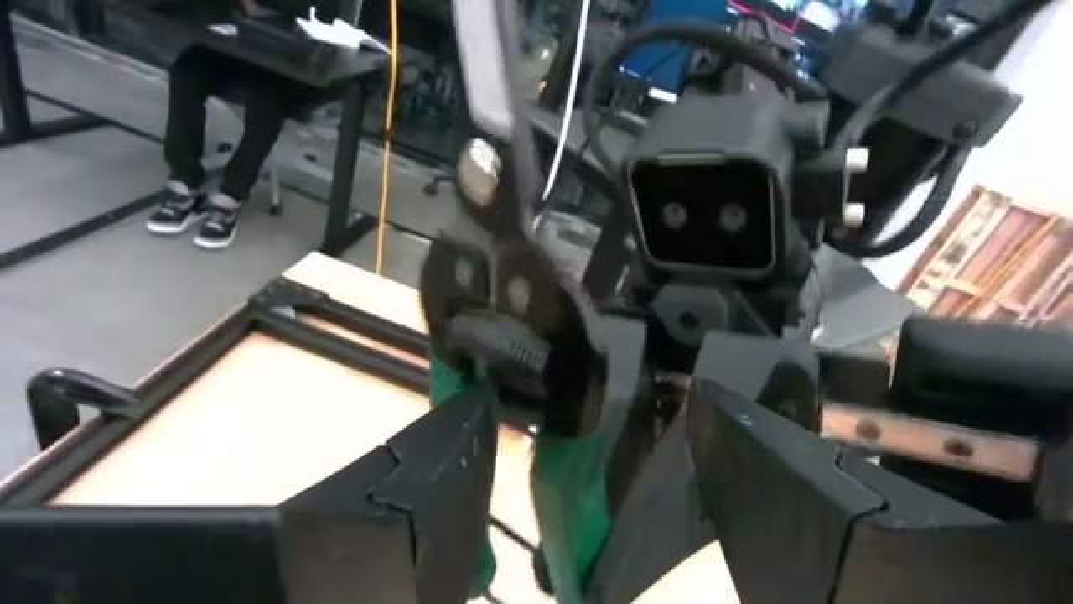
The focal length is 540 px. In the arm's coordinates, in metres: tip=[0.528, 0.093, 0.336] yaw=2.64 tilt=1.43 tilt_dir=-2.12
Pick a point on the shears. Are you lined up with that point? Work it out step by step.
Shears: at (510, 319)
Where the gripper would land if lowered vertically: (574, 437)
Gap right in the picture ≈ -0.021 m
Gap up in the picture ≈ 0.001 m
Picture right, in the arm's axes = (cos(yaw), sin(yaw)) = (cos(2.64), sin(2.64)) = (-0.877, 0.481)
Picture up, in the arm's axes = (-sin(yaw), cos(yaw)) = (-0.481, -0.877)
Move = gap right × picture right + gap up × picture up = -0.021 × (-0.877, 0.481) + 0.001 × (-0.481, -0.877) = (0.018, -0.011) m
Target = tip + move = (0.528, 0.093) + (0.018, -0.011) = (0.546, 0.082) m
Distance to move = √(0.018² + (-0.011)²) = 0.021 m
Lined up (within 0.02 m)? 0.021 ≥ 0.02, so no
